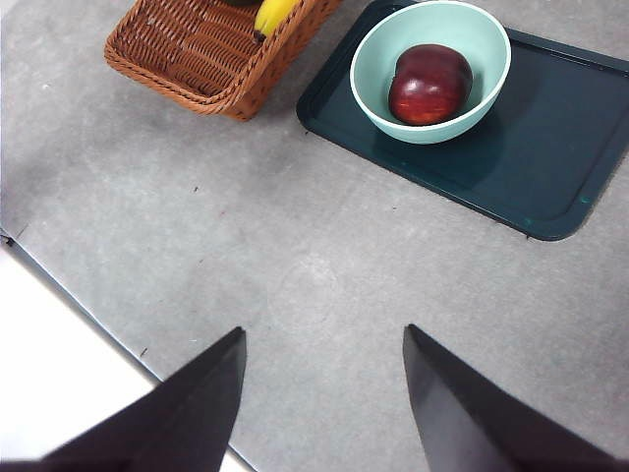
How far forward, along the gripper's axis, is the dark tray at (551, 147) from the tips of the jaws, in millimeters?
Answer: 243
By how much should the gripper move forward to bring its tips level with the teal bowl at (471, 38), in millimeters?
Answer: 284
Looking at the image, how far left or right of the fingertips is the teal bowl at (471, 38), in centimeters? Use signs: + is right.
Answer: 11.9
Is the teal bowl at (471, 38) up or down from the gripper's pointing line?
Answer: up
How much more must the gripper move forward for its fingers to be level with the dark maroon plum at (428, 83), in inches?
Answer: 9.9
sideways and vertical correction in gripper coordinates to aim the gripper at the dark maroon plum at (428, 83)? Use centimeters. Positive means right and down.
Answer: (8.0, -5.7)
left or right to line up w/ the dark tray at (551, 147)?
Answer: right
